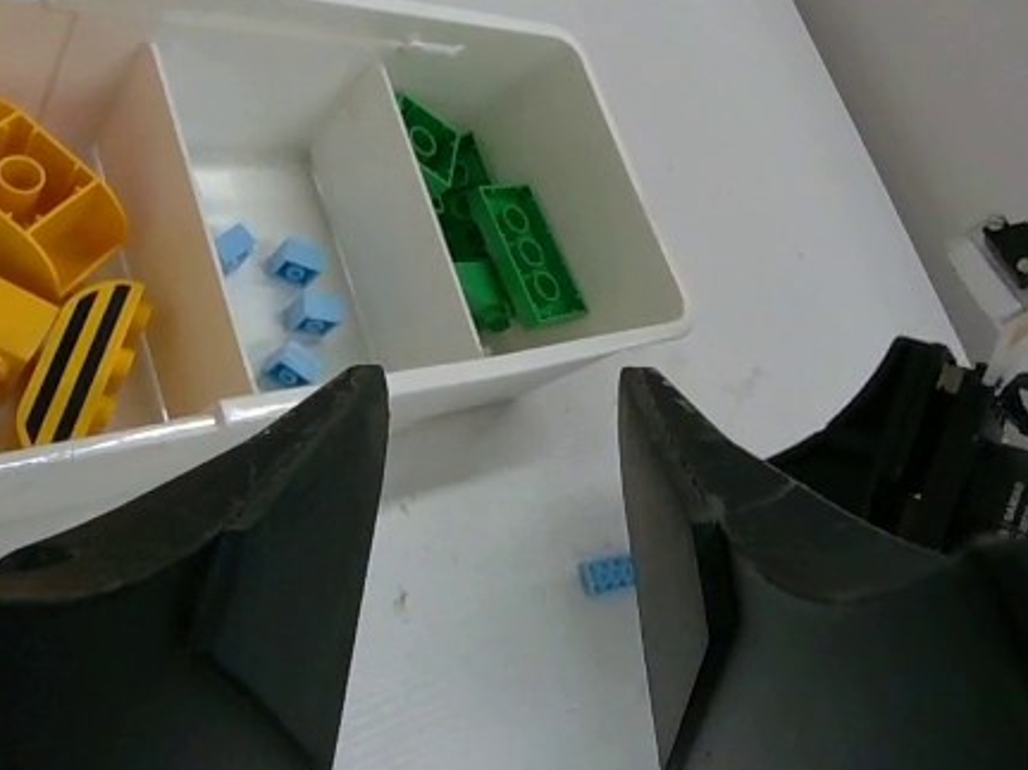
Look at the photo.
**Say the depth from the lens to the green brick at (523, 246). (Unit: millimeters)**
399 mm.

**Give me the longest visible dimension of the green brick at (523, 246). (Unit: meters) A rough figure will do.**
0.07 m.

